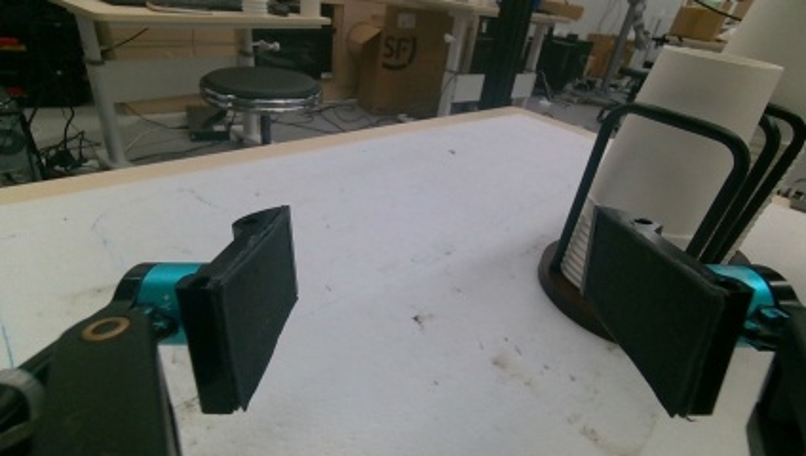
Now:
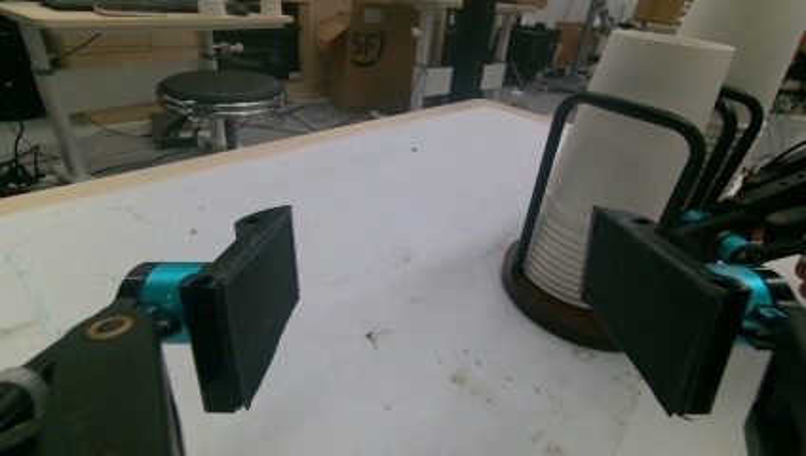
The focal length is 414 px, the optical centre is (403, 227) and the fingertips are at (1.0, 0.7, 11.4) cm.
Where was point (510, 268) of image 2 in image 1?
[548, 267]
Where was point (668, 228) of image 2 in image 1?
[706, 233]
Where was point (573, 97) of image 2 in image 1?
[622, 107]
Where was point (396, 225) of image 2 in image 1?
[437, 221]
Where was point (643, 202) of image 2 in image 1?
[684, 209]
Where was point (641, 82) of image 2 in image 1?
[689, 95]
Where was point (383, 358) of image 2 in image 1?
[429, 339]
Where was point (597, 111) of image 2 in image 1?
[644, 120]
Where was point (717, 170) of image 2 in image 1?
[756, 185]
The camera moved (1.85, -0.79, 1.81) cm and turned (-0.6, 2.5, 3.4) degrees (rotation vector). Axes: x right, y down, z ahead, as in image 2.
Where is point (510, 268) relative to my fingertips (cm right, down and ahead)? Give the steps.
Match in image 1: (548, 267)
Lens distortion: small
Corrected for the turn = (548, 267) rotated by (0.6, -2.5, -3.4) degrees = (530, 254)
Parallax in x = 530 - 510 = 20 px
Pixels from centre = 530 - 403 = 127 px
Depth = (focal length * move right - pixels from centre * move ahead) / parallax = (414 * 1.85 - 127 * 1.81) / 20 = (765.9 - 229.87) / 20 = 536.03 / 20 = 26.8 cm
Right of the camera = (x - centre x) * depth / focal length = (510 - 403) * 26.8 / 414 = 6.9 cm
Down from the camera = (y - centre y) * depth / focal length = (268 - 227) * 26.8 / 414 = 2.7 cm
From the fingertips = (right, down, depth) - fingertips = (6.9, 2.7, 26.8) - (1.0, 0.7, 11.4) = (5.9, 2.0, 15.4) cm
Between the fingers? no
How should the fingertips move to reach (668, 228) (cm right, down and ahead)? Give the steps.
Match in image 1: (706, 233)
Lens distortion: small
Corrected for the turn = (706, 233) rotated by (0.6, -2.5, -3.4) degrees = (679, 212)
Parallax in y = 212 - 228 = -16 px
Pixels from centre = 212 - 227 = -15 px
Depth = (focal length * move down - pixels from centre * move ahead) / parallax = (414 * (-0.79) - (-15) * 1.81) / (-16) = (-327.06 - (-27.15)) / (-16) = -299.91 / (-16) = 18.7 cm
Right of the camera = (x - centre x) * depth / focal length = (668 - 403) * 18.7 / 414 = 12.0 cm
Down from the camera = (y - centre y) * depth / focal length = (228 - 227) * 18.7 / 414 = 0.0 cm
From the fingertips = (right, down, depth) - fingertips = (12.0, 0.0, 18.7) - (1.0, 0.7, 11.4) = (11.0, -0.7, 7.3) cm
Between the fingers? no
